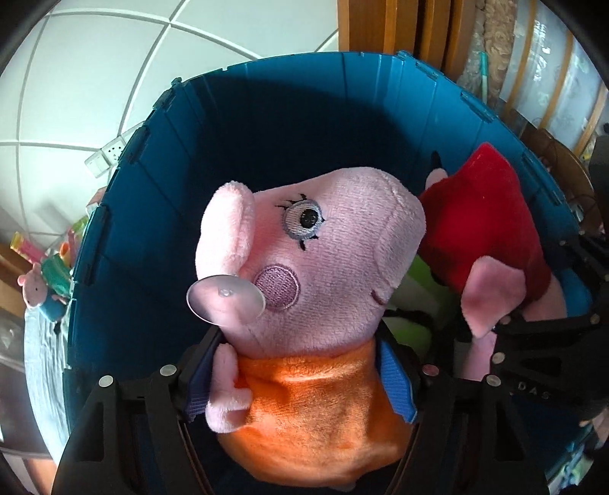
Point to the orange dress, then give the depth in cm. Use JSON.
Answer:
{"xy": [314, 412], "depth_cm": 8.6}

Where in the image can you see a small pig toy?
[32,284]

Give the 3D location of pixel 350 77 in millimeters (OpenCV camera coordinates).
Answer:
(88, -325, 319)

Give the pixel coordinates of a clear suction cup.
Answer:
[225,302]

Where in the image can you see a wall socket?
(101, 160)

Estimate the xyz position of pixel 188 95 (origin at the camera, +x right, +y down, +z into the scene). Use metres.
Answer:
(-0.180, -0.264, 0.277)

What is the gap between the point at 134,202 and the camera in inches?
6.41

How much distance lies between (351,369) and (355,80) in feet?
1.458

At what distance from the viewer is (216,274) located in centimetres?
8.3

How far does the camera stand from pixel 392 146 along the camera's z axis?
391 millimetres

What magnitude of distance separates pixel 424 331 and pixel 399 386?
0.203 m

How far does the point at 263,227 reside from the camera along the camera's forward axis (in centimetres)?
9.0

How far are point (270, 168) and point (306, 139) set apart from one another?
103 millimetres

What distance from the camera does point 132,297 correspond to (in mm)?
144

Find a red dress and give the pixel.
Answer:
(483,225)

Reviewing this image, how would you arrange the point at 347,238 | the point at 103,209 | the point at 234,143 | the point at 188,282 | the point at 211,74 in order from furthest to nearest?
the point at 234,143
the point at 211,74
the point at 188,282
the point at 103,209
the point at 347,238

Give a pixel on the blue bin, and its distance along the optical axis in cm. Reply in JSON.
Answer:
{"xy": [160, 229], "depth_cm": 19.7}

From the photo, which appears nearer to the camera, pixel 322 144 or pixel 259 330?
pixel 259 330

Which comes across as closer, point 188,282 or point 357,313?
point 357,313

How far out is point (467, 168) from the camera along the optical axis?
0.405 ft

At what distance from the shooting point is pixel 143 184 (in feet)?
0.577

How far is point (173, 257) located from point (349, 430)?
0.213m

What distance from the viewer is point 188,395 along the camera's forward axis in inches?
2.38
